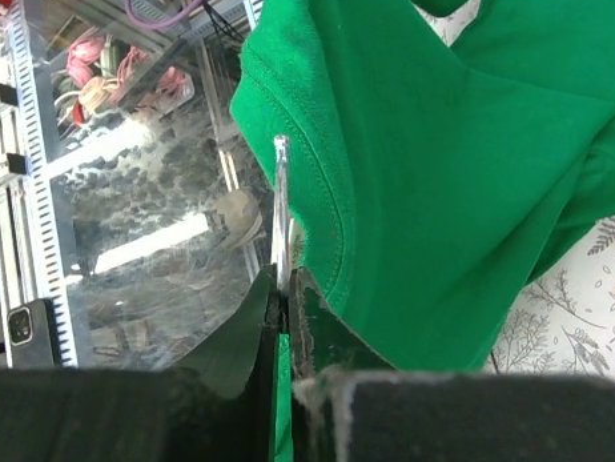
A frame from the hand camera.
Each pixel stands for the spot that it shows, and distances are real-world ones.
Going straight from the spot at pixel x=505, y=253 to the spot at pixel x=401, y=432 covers 0.369 m.
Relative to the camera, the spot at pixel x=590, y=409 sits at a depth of 0.034 m.
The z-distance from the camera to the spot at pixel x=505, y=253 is 0.377 m.
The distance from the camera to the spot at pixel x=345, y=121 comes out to 0.235 m.
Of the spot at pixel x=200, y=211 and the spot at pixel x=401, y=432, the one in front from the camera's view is the spot at pixel x=401, y=432.
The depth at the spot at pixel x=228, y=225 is 0.558 m.
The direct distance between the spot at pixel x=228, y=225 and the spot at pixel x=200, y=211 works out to 0.041 m.
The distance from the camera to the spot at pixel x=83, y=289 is 0.641 m.
